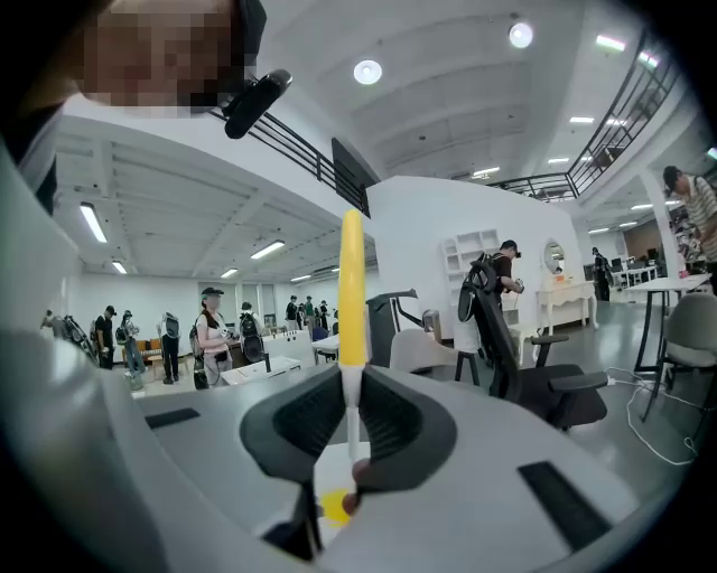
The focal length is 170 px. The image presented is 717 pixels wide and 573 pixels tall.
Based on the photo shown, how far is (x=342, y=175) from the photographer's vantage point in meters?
3.185

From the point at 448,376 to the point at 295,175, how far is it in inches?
121.69

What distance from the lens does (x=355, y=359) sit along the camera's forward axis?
0.085 meters

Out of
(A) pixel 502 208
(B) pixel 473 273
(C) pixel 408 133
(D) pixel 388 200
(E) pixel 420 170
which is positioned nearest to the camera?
(B) pixel 473 273

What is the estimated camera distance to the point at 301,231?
3327 mm

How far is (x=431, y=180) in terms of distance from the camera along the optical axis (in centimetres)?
291.2

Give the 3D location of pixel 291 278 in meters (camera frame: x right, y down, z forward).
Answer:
(-2.514, -0.218, 6.302)

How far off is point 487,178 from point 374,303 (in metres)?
7.731

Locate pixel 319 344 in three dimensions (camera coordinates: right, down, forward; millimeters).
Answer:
(-535, 873, 2337)

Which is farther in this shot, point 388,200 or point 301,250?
point 301,250

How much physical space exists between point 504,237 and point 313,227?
352.9cm

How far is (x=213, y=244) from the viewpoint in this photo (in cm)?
291.2

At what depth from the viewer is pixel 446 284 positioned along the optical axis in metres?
2.715

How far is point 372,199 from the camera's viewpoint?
11.599 feet

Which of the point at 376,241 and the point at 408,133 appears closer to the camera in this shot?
the point at 376,241

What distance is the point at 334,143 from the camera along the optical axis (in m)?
3.509

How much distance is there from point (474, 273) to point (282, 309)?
275.49 inches

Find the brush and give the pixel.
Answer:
(353, 292)
